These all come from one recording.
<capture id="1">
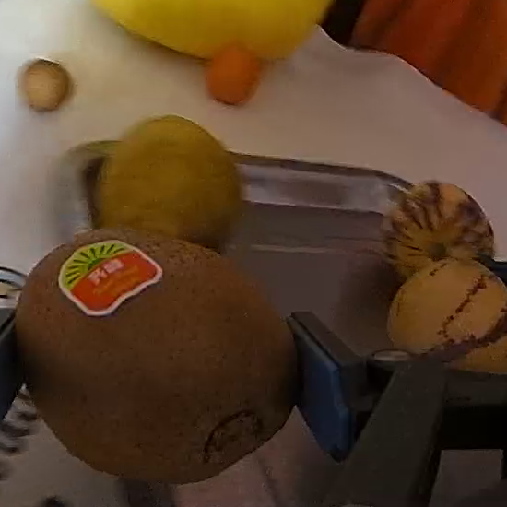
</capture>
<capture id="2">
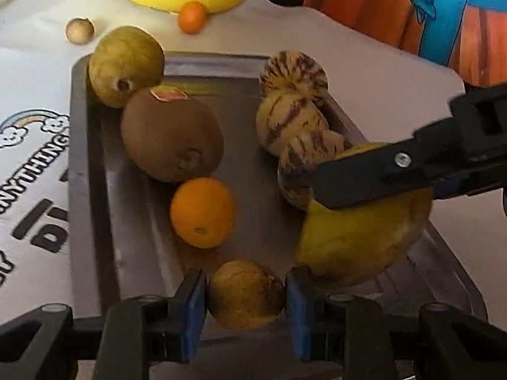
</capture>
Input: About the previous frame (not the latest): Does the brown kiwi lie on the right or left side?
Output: Left
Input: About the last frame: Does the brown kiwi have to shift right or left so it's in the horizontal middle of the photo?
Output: Right
